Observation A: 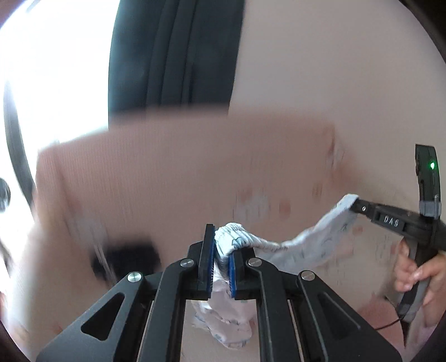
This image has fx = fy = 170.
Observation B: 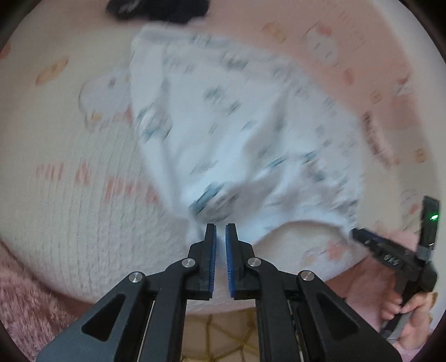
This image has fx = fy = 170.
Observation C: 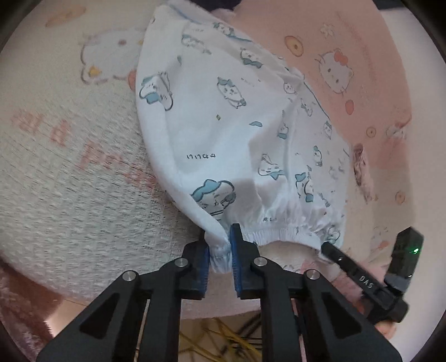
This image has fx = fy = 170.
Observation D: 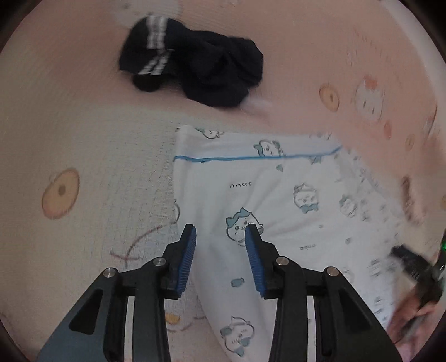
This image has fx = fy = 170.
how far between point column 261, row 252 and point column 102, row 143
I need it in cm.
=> ~23.4 centimeters
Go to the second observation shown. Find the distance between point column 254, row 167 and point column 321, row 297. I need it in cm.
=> ~12.3 centimeters
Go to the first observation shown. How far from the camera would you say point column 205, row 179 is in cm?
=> ~53.1 centimeters
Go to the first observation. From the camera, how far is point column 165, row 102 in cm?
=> ~52.2 centimeters
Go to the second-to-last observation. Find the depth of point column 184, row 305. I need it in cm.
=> ~11.1 centimeters
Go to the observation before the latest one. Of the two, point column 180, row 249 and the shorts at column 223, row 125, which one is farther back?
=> The shorts at column 223, row 125
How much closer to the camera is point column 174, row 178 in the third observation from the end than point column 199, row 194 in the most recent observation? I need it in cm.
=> 5.2 centimeters
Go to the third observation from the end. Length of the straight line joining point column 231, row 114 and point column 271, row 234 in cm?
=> ~12.7 centimeters
